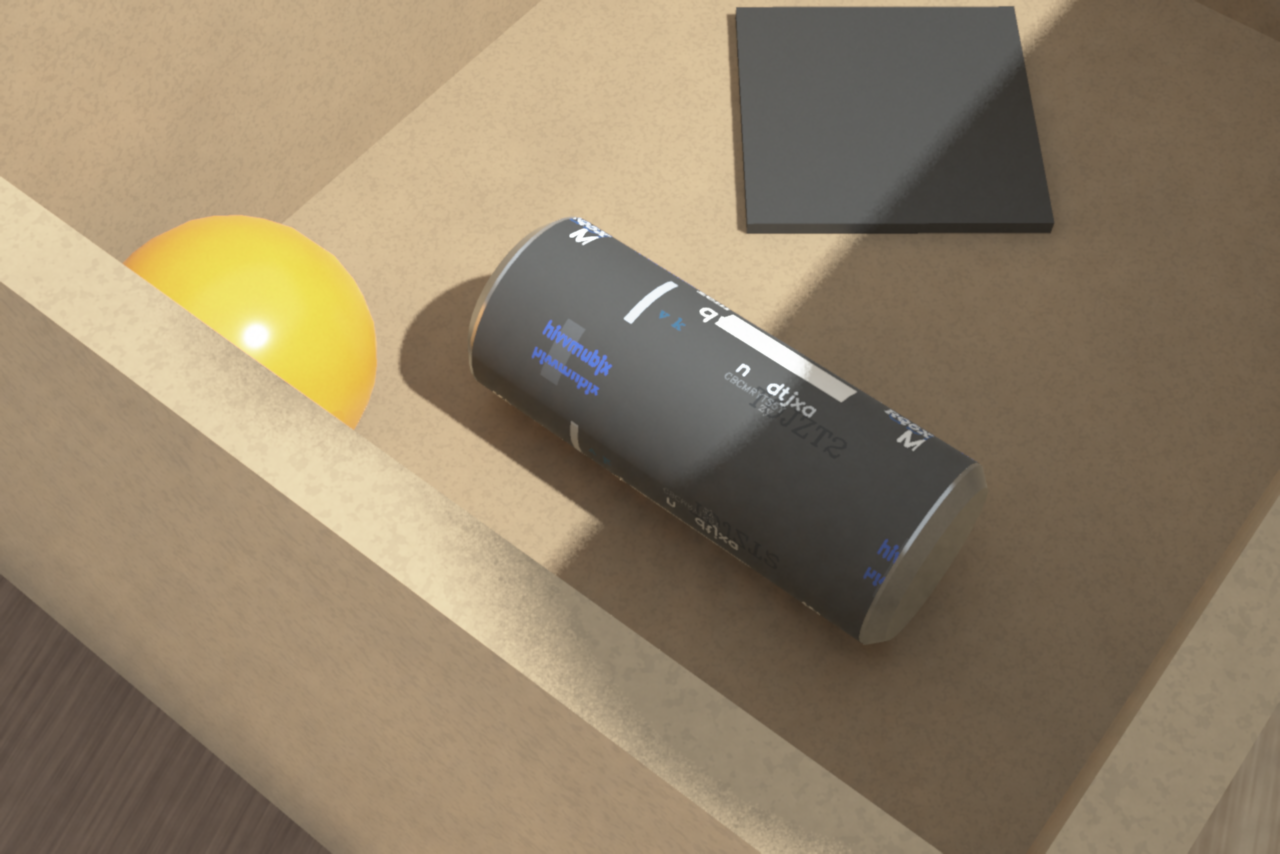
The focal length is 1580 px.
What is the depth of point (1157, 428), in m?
0.442
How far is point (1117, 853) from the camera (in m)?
0.159
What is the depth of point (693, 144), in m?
0.498
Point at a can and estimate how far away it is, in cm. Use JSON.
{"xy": [725, 426], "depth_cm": 38.3}
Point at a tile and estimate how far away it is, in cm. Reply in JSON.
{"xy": [888, 122], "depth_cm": 49.7}
